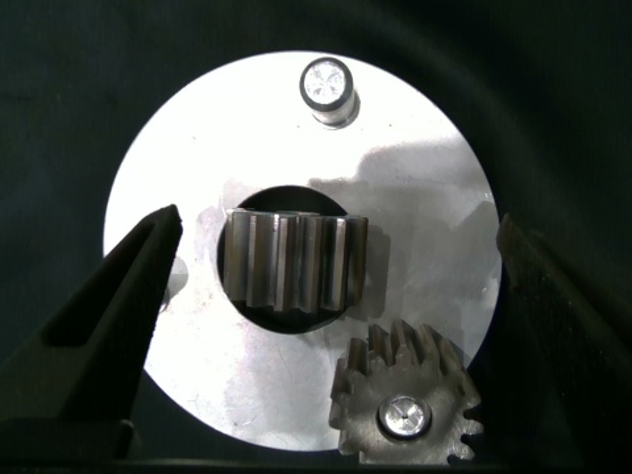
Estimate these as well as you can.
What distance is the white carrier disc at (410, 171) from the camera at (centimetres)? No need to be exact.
13
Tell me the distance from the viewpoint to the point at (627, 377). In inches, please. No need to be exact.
3
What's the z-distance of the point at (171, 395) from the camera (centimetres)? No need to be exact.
15
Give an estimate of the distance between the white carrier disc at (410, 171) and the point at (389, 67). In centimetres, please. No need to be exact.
3
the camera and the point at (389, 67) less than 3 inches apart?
Nope
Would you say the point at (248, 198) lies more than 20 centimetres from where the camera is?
Nope
